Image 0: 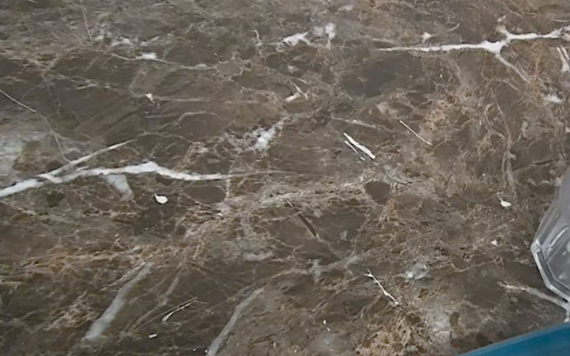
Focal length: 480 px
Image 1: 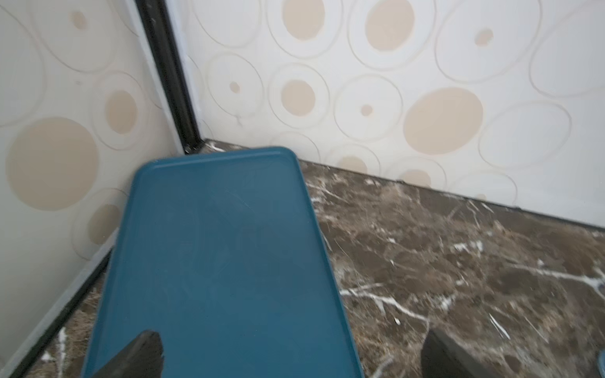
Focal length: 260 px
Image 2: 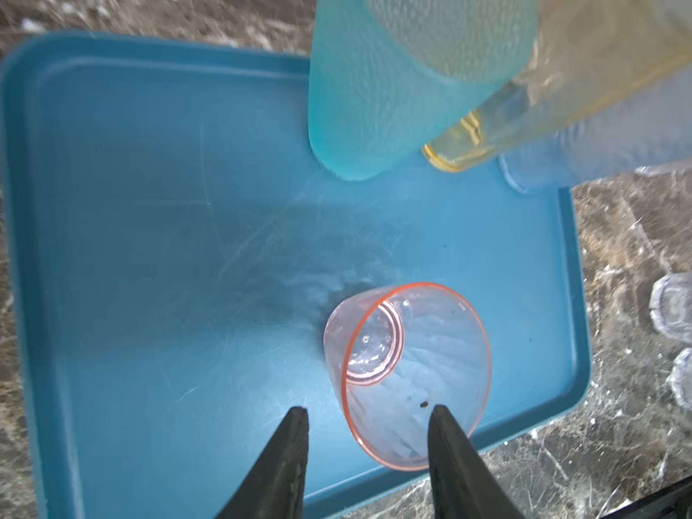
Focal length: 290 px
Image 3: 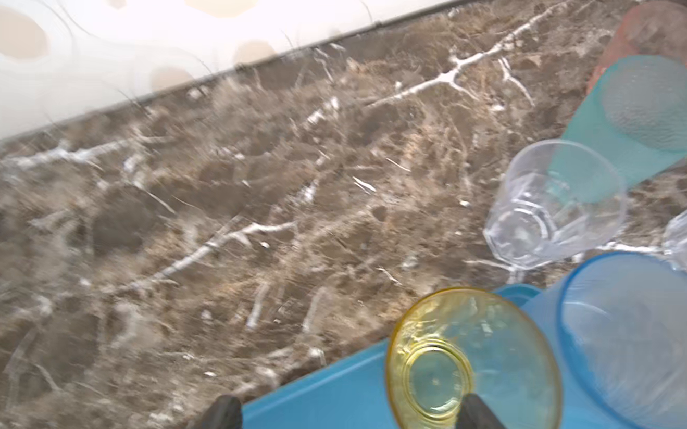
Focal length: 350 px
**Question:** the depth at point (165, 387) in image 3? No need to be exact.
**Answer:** 32 centimetres, roughly.

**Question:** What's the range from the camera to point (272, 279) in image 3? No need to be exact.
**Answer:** Somewhere near 35 centimetres.

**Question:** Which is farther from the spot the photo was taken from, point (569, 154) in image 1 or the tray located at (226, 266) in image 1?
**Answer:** Point (569, 154) in image 1, by depth.

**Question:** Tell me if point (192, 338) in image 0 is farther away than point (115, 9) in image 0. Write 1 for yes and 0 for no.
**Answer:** 0

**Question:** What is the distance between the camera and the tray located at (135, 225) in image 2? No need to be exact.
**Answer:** I'd estimate 17 centimetres.

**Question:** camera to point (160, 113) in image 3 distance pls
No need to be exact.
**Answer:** Somewhere near 44 centimetres.

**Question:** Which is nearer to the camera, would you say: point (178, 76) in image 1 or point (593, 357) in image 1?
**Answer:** Point (593, 357) in image 1 sits closer.

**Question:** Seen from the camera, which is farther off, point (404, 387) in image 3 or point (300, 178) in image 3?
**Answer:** Point (300, 178) in image 3, by depth.

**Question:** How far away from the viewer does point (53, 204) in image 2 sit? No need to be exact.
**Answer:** Maybe 16 centimetres.

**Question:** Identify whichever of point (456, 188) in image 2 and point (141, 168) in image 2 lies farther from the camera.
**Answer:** That's point (456, 188) in image 2.

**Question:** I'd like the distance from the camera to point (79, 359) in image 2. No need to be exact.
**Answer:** It's about 16 centimetres away.

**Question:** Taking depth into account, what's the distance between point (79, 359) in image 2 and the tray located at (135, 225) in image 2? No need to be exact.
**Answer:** roughly 7 centimetres

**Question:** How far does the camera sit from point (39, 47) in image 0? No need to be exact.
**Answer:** It's about 36 centimetres away.

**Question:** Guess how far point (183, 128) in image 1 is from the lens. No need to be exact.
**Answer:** Estimated at 50 centimetres.

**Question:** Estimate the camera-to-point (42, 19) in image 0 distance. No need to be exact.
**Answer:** About 38 centimetres from the camera.

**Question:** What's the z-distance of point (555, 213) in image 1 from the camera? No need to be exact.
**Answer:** Depth: 46 centimetres.

